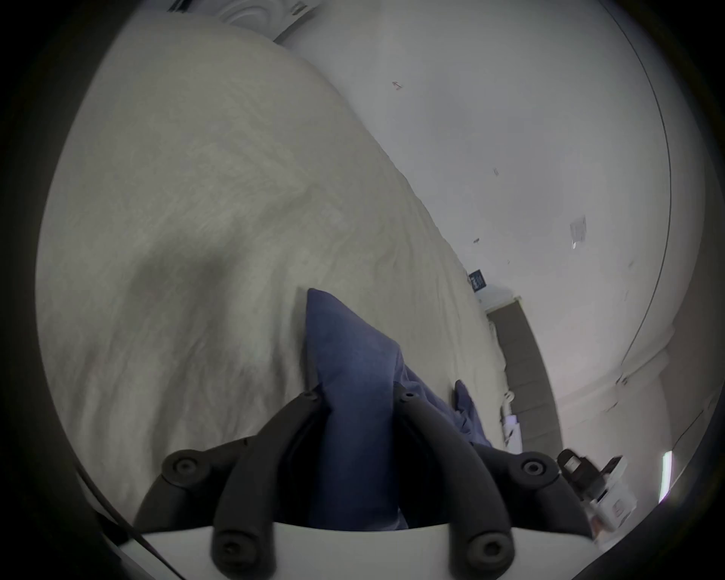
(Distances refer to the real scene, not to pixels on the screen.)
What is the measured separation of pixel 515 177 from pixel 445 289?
1.001 meters

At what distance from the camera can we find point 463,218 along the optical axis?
111.2cm

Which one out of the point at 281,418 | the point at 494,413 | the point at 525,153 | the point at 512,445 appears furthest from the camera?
the point at 525,153

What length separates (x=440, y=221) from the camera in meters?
1.151

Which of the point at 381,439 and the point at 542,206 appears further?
the point at 542,206

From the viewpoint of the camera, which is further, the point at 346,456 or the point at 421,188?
the point at 421,188

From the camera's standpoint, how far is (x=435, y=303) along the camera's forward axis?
1.225 ft

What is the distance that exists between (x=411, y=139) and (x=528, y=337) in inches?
53.70

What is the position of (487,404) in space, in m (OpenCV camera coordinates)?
(0.364, 0.335, 0.504)

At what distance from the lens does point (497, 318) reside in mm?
1353

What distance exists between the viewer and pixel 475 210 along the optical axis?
1.070 metres

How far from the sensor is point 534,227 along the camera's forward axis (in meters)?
1.051

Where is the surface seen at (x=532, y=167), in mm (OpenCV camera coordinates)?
(947, -691, 814)

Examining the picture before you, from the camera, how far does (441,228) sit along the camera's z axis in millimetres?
1178

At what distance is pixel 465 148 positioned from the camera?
0.852 meters

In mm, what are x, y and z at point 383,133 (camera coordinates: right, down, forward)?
(98, -774, 867)

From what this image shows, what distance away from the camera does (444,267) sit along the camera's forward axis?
58.9 centimetres

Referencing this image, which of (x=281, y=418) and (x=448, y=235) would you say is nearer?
(x=281, y=418)

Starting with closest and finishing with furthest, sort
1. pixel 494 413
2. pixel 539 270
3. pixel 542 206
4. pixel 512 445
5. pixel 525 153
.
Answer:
pixel 494 413, pixel 512 445, pixel 525 153, pixel 542 206, pixel 539 270

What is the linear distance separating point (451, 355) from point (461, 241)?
106.6 cm

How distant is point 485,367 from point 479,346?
0.260 feet

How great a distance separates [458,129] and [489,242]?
708 mm

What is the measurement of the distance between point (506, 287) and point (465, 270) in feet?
1.337
